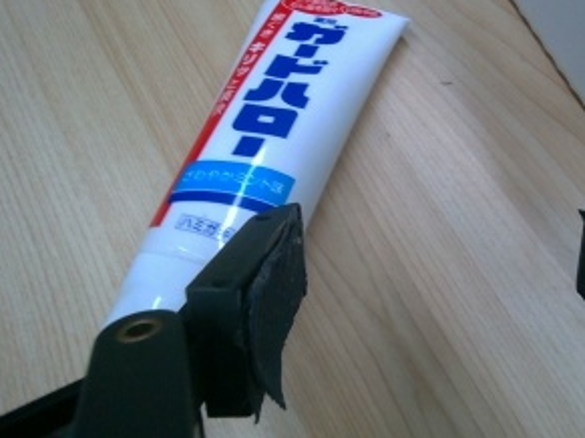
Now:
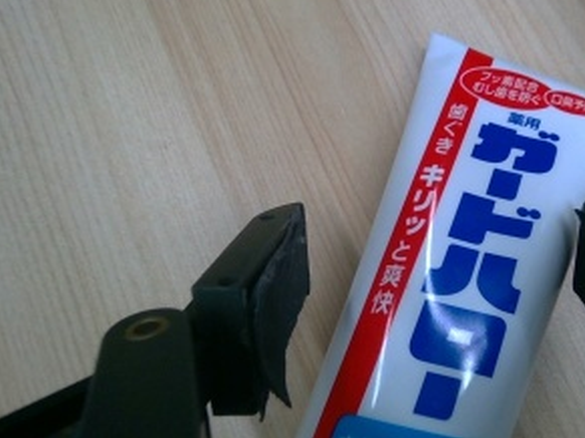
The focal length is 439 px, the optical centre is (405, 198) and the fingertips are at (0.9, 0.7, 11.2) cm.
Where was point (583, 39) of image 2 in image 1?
out of view
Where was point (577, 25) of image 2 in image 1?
out of view
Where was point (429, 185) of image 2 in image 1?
[254, 51]
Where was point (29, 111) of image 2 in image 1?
out of view
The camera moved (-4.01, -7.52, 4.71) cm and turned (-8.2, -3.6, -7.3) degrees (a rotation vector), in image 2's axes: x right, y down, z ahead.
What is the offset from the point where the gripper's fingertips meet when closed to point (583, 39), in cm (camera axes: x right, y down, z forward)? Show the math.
Same point in image 1: out of view, so can't triangulate
Depth ≈ 14.0 cm
Right of the camera = (x − centre x) × depth / focal length = (583 − 405) × 14.0 / 439 = 5.7 cm
Down from the camera = (y − centre y) × depth / focal length = (39 − 198) × 14.0 / 439 = -5.1 cm
From the fingertips = (right, down, depth) − fingertips = (5.7, -5.1, 14.0) − (0.9, 0.7, 11.2) = (4.8, -5.8, 2.8) cm
If I closed now, would that point be between the fingertips? no
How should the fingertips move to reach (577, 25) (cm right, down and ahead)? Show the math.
Same point in image 1: out of view, so can't triangulate
Depth ≈ 14.1 cm
Right of the camera = (x − centre x) × depth / focal length = (577 − 405) × 14.1 / 439 = 5.5 cm
Down from the camera = (y − centre y) × depth / focal length = (25 − 198) × 14.1 / 439 = -5.6 cm
From the fingertips = (right, down, depth) − fingertips = (5.5, -5.6, 14.1) − (0.9, 0.7, 11.2) = (4.6, -6.3, 2.9) cm
If I closed now, would that point be between the fingertips? no
